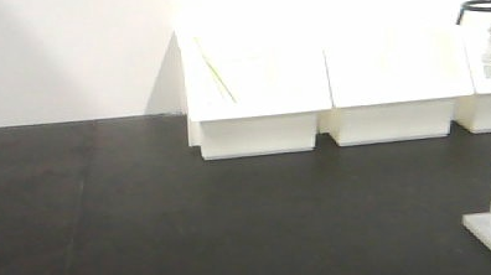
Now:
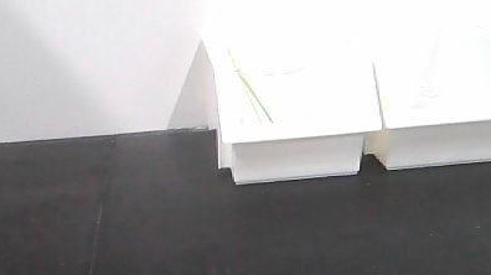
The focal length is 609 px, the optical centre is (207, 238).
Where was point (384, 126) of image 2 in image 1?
[334, 106]
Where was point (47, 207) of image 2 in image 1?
[34, 181]
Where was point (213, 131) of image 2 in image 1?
[185, 115]
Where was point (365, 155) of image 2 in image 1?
[320, 133]
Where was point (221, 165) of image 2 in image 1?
[191, 143]
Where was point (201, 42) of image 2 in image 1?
[173, 33]
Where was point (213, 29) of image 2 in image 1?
[185, 21]
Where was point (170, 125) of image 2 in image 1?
[147, 111]
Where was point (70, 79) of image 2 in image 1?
[53, 68]
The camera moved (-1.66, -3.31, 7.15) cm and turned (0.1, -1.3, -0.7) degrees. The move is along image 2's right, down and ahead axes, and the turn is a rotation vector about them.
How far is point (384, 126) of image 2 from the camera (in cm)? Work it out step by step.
Same point in image 1: (334, 106)
Lens distortion: small
Corrected for the turn = (334, 106) rotated by (-0.1, 1.3, 0.7) degrees = (350, 108)
Disparity in x = 350 - 384 = -34 px
Pixels from centre = 350 - 207 = 143 px
Depth = (focal length * move right - pixels from centre * move ahead) / disparity = (609 * (-1.66) - 143 * 7.15) / (-34) = (-1010.94 - 1022.45) / (-34) = -2033.39 / (-34) = 59.8 cm
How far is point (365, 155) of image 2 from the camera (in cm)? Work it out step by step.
Same point in image 1: (320, 133)
Lens distortion: small
Corrected for the turn = (320, 133) rotated by (-0.1, 1.3, 0.7) degrees = (336, 135)
Disparity in x = 336 - 365 = -29 px
Pixels from centre = 336 - 207 = 129 px
Depth = (focal length * move right - pixels from centre * move ahead) / disparity = (609 * (-1.66) - 129 * 7.15) / (-29) = (-1010.94 - 922.35) / (-29) = -1933.29 / (-29) = 66.7 cm
